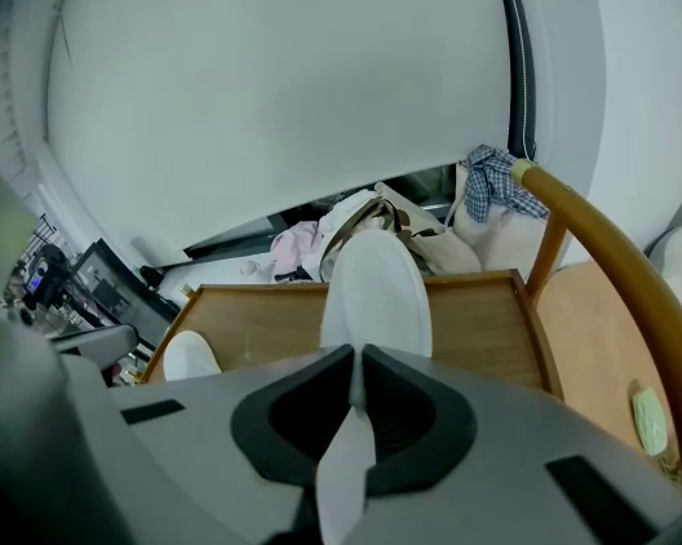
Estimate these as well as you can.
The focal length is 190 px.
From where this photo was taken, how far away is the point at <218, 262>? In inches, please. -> Roughly 46.8 in.
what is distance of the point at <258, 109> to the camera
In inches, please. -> About 16.6 in from the camera.
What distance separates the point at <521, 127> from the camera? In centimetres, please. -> It's about 30.4 cm away.
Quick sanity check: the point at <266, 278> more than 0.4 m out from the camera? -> Yes.
